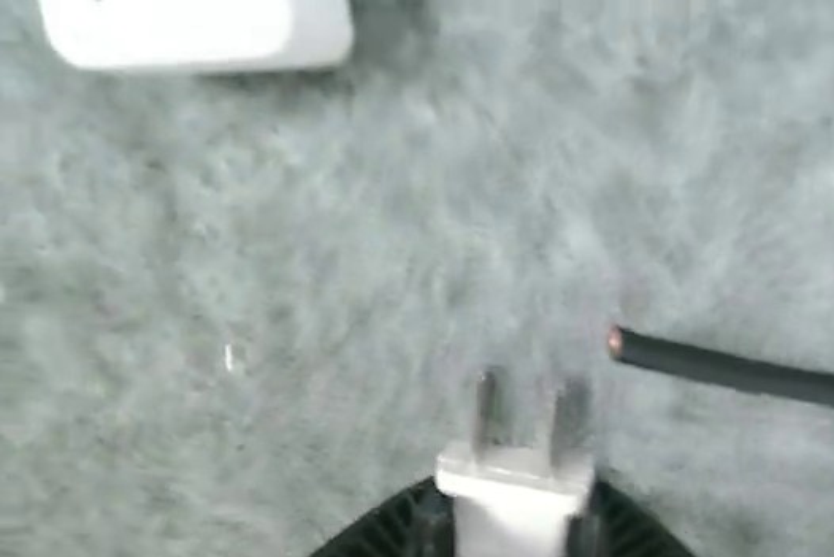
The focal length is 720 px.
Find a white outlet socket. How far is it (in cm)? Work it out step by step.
Location: (191, 32)
Endpoints: (46, 37), (354, 37)
Size in the image = 354 - 46 = 308 px
Actual size ≈ 4.4 cm
Distance from the camera = focal length * actual size / size in the image = 720 * 4.4 / 308 = 10.3 cm
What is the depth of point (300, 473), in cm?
14.1
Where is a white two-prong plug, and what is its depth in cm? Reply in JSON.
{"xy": [511, 475], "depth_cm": 12.1}
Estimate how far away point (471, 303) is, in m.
0.122
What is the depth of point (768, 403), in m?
0.123
